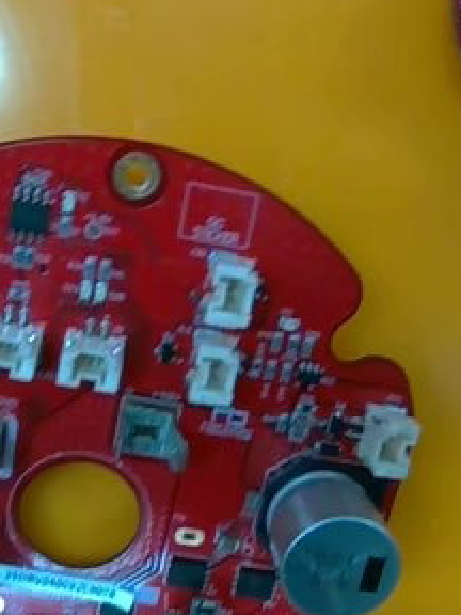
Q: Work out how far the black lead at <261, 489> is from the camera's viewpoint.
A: There isn't a black lead in this view.
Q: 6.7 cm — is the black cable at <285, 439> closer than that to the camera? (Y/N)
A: I can't tell, because I don't see any black cable.
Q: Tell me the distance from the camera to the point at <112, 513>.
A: It's about 12.5 cm away.
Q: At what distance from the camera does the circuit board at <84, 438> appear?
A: Close to 11.7 cm.
